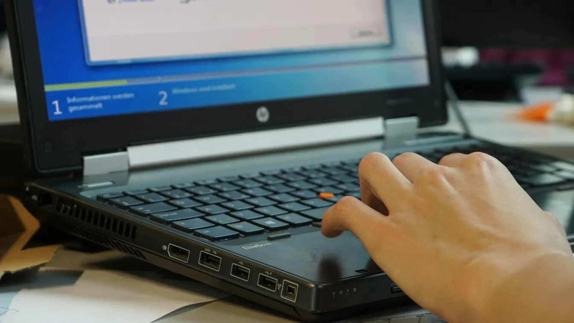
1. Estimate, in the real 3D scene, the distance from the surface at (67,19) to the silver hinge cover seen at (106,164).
9.7 centimeters
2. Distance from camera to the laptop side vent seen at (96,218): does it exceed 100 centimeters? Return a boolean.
false
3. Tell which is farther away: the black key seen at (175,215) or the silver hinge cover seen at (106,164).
the silver hinge cover
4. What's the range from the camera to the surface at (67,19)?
65.9 centimeters
